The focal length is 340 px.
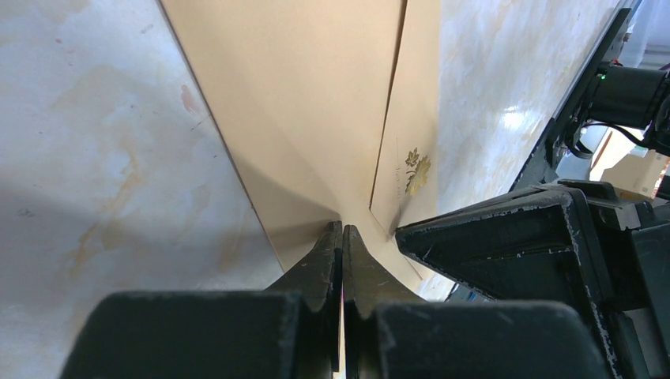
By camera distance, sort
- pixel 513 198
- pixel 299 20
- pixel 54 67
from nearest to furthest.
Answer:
pixel 54 67, pixel 299 20, pixel 513 198

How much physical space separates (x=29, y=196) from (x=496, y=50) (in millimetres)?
225

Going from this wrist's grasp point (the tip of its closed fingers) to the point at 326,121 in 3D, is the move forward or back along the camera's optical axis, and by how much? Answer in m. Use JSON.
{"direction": "back", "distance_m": 0.025}

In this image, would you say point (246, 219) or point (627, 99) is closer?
point (246, 219)

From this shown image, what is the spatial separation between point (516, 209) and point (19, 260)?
0.559 feet

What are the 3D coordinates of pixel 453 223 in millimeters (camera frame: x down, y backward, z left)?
(17, -171, -57)

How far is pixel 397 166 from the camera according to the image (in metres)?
0.171

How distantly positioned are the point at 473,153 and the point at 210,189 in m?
0.193

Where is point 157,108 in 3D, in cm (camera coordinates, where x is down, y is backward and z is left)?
(-2.0, -8.3, 4.5)

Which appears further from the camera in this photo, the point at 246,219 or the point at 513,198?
the point at 513,198

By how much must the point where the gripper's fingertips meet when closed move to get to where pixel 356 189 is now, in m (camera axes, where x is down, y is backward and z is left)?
(-0.019, -0.005, -0.007)

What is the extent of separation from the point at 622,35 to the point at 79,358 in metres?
0.569

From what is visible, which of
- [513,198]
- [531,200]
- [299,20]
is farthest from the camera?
[513,198]

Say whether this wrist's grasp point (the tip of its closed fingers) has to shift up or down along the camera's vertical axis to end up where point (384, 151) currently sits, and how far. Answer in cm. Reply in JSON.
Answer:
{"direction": "up", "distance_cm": 3.7}

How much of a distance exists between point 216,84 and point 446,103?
133mm

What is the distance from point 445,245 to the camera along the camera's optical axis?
17.5cm

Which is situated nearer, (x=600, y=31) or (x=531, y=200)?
(x=531, y=200)

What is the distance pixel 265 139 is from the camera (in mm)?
108

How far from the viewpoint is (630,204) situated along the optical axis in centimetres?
12.6

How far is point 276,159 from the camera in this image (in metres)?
0.114

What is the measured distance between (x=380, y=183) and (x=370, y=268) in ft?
0.255

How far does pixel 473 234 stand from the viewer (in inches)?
6.66

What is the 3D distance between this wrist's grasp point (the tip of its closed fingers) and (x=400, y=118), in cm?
5.9

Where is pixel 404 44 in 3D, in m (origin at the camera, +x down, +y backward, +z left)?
(-0.060, -0.140, -0.026)

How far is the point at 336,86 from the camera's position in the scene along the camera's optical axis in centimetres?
12.1

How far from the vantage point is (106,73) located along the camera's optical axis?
0.240 feet

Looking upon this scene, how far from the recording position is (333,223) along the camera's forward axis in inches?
5.76
